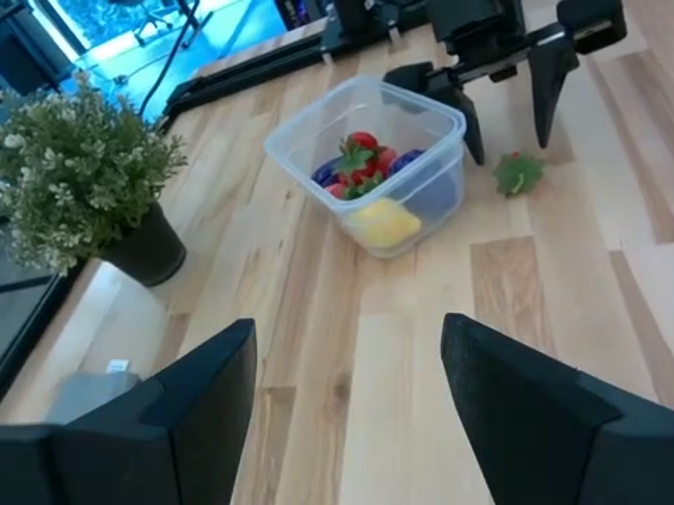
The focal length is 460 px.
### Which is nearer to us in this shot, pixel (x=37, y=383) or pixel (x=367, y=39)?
Pixel (x=37, y=383).

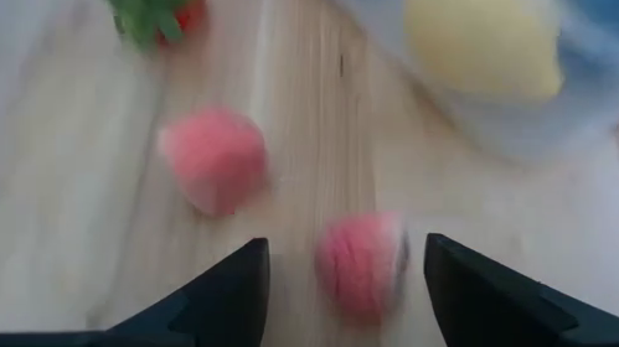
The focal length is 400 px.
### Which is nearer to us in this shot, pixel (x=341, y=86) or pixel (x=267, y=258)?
Pixel (x=267, y=258).

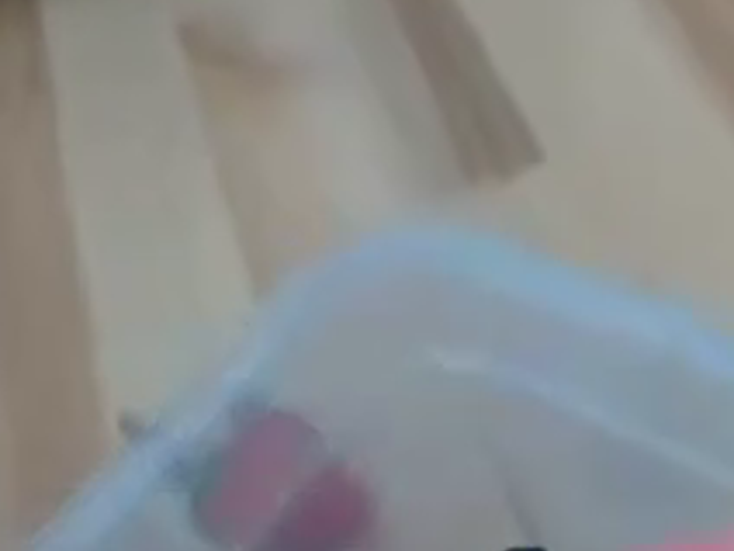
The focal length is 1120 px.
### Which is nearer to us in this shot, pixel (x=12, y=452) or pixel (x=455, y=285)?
Pixel (x=455, y=285).

